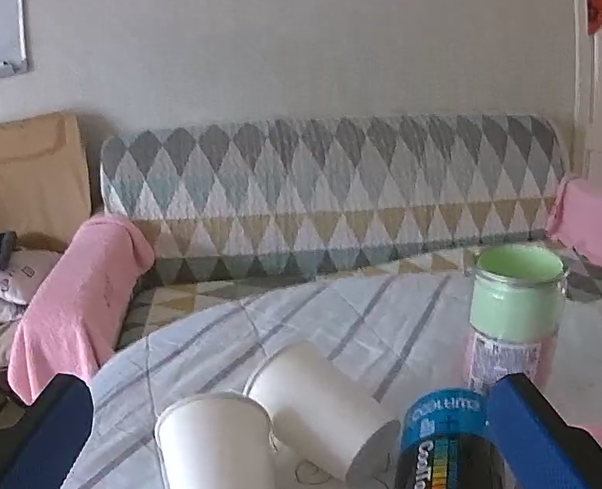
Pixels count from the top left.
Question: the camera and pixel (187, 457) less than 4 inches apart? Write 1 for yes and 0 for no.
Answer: 0

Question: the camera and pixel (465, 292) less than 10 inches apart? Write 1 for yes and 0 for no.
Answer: 0

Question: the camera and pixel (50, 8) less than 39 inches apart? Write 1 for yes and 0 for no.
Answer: 0

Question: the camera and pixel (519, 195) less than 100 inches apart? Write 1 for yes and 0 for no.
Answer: 1

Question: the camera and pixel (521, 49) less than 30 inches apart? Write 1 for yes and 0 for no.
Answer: 0

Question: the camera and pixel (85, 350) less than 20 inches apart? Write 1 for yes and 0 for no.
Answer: 0

